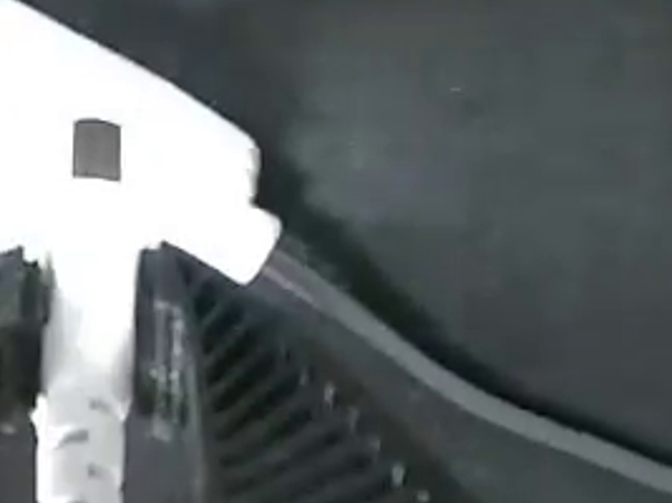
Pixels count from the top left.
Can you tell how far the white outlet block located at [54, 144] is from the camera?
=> Looks like 151 mm.
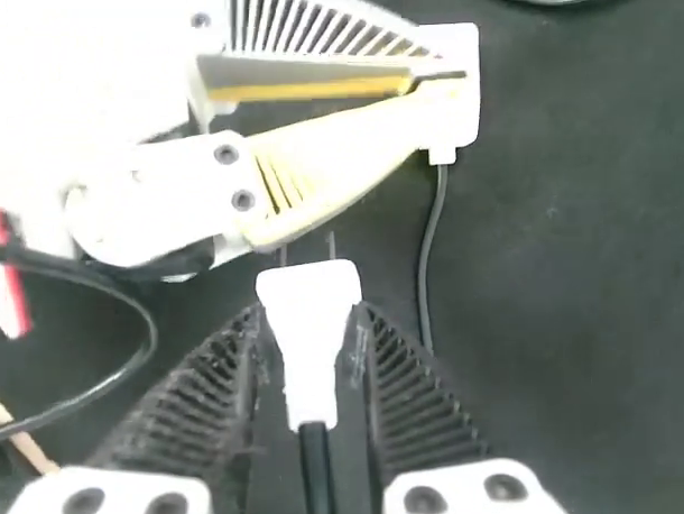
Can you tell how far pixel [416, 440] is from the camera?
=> Looks like 89 mm.
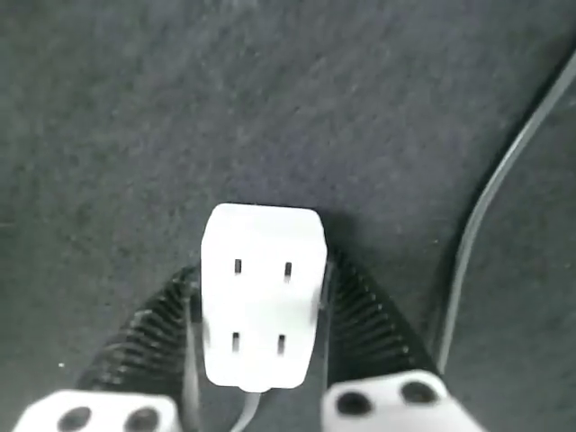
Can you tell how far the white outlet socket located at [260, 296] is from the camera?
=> Looks like 104 mm.
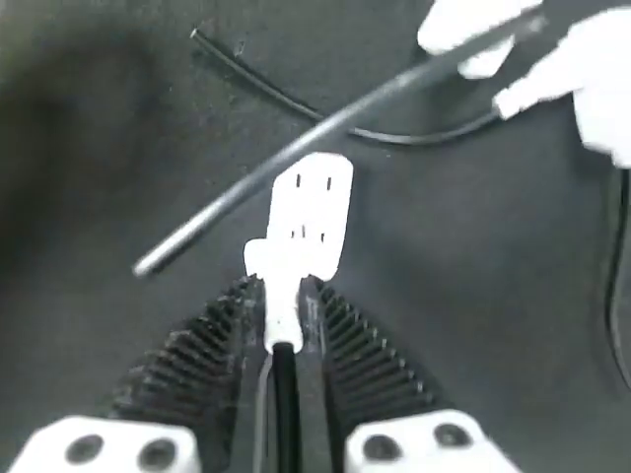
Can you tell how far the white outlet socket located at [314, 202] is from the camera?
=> Looks like 168 mm.
